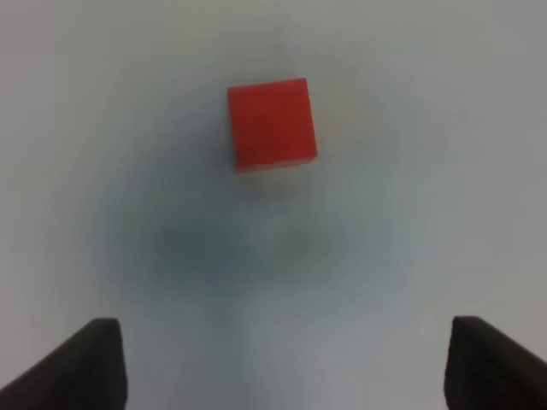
[INFO] distance camera to the white counter at (x=427, y=214) (m): 0.30
[INFO] the plain matte red cube at (x=271, y=122) width across (m): 0.04
